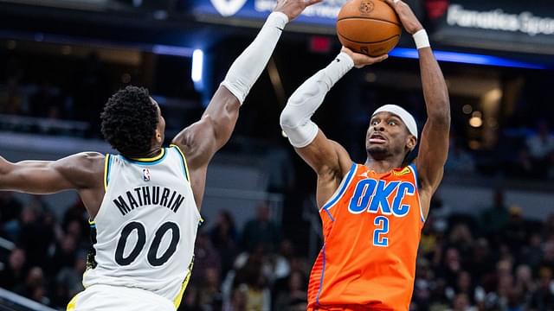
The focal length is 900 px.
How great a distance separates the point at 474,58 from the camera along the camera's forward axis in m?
13.7

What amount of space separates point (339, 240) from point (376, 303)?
448mm

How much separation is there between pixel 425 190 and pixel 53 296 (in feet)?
22.9

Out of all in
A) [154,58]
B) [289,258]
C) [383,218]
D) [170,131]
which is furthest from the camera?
[154,58]

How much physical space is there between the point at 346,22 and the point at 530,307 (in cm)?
828

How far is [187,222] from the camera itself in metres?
4.25

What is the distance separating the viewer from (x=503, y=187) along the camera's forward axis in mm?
16859

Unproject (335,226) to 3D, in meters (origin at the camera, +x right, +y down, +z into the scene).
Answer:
(0.34, 0.41, 5.22)

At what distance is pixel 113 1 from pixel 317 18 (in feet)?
9.07

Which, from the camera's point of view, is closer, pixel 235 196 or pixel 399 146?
pixel 399 146

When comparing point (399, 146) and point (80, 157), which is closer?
point (80, 157)

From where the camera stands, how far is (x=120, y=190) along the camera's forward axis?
4.18 metres

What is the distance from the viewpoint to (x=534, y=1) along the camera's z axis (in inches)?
505

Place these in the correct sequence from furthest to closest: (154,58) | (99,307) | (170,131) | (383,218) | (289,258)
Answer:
(154,58), (170,131), (289,258), (383,218), (99,307)

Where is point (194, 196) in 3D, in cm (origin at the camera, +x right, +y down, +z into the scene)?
(-40, 20, 437)

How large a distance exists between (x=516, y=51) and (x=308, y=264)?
4.38 m

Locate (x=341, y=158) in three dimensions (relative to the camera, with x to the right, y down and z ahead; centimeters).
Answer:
(39, 2, 539)

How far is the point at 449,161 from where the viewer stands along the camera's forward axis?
17109mm

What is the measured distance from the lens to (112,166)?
423 cm

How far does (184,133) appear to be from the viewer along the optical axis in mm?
4504

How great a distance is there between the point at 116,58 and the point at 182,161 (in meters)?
16.1

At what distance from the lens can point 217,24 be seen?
1234 cm
